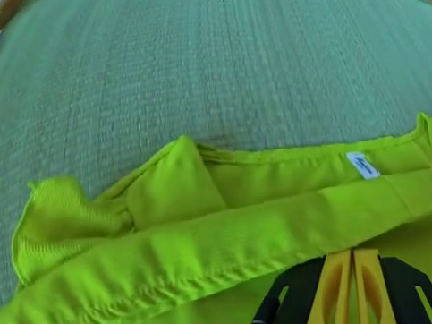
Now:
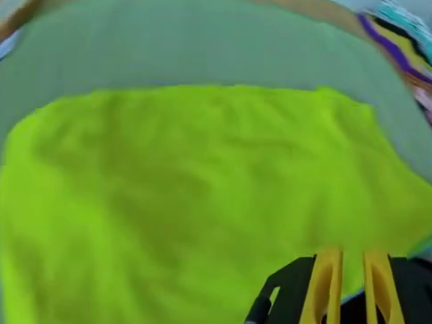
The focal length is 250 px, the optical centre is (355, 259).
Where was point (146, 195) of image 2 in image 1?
out of view
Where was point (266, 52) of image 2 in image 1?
[384, 53]
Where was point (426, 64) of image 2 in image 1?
out of view
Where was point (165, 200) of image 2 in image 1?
out of view
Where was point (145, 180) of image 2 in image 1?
out of view
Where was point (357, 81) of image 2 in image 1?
out of view
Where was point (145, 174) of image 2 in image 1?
out of view
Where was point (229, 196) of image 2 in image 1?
out of view
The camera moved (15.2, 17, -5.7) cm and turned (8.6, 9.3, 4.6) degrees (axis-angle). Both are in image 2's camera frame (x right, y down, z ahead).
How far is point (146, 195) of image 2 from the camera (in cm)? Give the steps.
In image 1: out of view, so can't triangulate
Depth ~ 19.3 cm
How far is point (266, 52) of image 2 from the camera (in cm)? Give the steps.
In image 1: (384, 53)
Lens distortion: too large to triangulate
Depth ~ 38.9 cm
